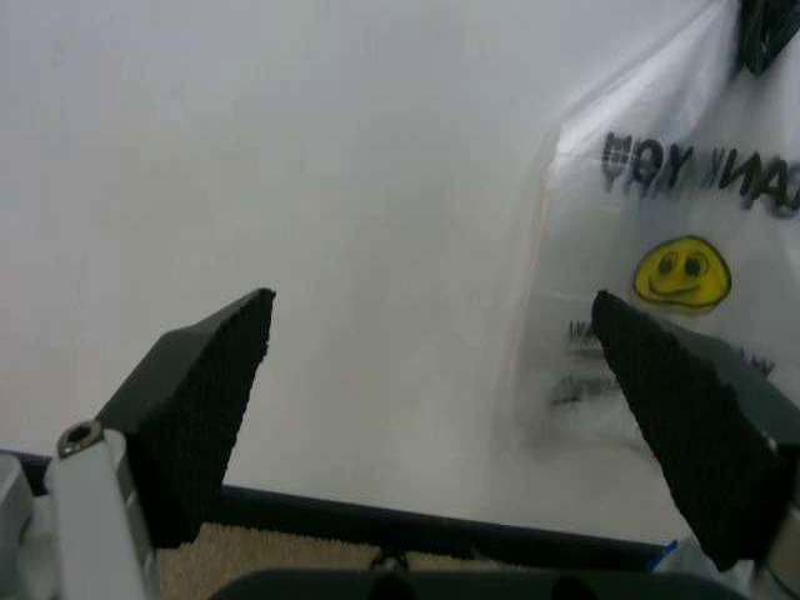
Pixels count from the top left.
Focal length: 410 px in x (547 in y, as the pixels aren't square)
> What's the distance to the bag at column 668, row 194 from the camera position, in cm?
38.8 cm
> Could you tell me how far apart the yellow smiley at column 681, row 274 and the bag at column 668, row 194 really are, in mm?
82 mm
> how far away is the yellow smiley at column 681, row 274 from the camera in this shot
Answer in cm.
43.1 cm
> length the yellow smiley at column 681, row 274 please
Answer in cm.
9.2 cm
